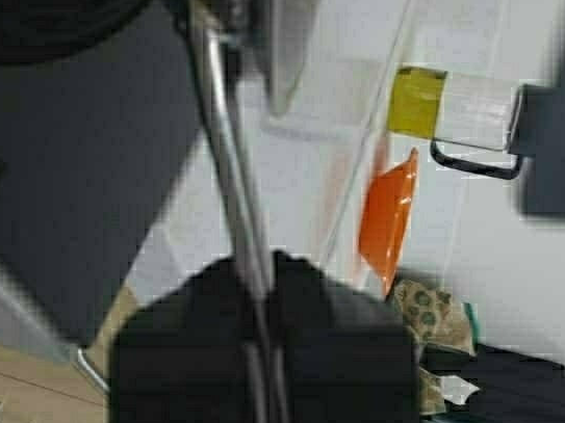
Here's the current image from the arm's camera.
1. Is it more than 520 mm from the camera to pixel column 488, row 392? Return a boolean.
True
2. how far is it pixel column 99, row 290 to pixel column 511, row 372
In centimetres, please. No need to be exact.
I get 119 cm.
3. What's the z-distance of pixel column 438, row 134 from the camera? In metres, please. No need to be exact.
0.69 m or so.
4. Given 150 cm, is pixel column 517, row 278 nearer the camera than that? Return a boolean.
True
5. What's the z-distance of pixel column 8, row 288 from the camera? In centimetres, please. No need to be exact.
The camera is 19 cm from pixel column 8, row 288.
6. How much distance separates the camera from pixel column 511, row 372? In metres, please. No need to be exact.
Maybe 1.28 m.
